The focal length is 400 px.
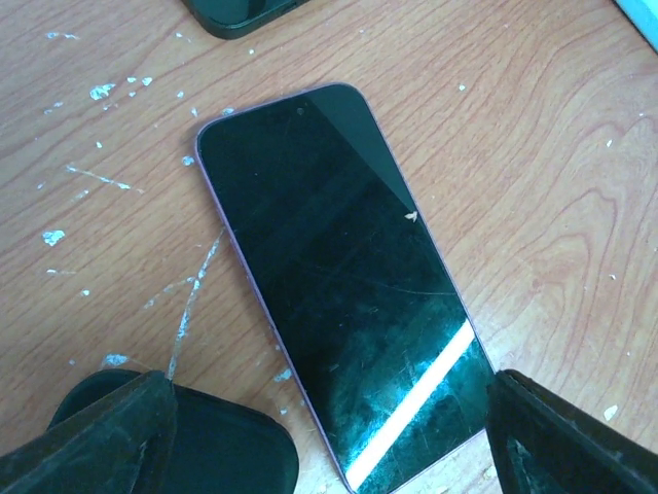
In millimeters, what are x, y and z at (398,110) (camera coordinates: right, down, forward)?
(32, -61, 177)

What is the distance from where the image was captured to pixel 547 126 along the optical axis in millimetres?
198

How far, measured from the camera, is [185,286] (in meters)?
0.141

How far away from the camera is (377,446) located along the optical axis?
0.141 metres

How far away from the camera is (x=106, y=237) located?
138 millimetres

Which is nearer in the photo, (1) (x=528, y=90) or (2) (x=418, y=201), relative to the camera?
(2) (x=418, y=201)

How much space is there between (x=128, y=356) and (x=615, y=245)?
219 mm

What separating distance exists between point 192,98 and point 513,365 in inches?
6.66

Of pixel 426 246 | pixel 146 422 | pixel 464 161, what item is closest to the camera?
pixel 146 422

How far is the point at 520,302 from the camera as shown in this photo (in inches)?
6.85

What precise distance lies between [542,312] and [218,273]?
139 millimetres

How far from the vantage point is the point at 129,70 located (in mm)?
151

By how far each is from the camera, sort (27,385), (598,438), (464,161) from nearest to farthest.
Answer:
1. (598,438)
2. (27,385)
3. (464,161)

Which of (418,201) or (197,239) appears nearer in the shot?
(197,239)

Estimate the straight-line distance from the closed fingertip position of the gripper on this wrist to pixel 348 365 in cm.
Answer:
4.9

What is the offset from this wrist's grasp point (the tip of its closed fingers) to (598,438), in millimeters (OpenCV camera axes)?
(40, -6, -34)

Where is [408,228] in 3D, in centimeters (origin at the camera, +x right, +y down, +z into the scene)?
(3.3, -0.8, 15.9)

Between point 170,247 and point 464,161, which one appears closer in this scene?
point 170,247

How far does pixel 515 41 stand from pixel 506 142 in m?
0.059

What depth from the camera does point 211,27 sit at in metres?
0.159

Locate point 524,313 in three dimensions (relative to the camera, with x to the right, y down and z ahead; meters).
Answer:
(0.086, 0.028, 0.173)

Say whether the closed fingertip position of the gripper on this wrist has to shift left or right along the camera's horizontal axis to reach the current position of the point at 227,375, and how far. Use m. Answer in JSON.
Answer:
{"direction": "left", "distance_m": 0.035}

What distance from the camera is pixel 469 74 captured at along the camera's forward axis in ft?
0.629

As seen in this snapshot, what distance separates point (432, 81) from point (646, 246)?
0.443 ft

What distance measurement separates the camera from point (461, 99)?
0.187 meters

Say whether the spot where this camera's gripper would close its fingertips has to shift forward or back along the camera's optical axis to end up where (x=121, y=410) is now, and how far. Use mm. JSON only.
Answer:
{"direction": "back", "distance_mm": 23}

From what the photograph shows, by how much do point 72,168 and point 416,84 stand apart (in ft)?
0.476
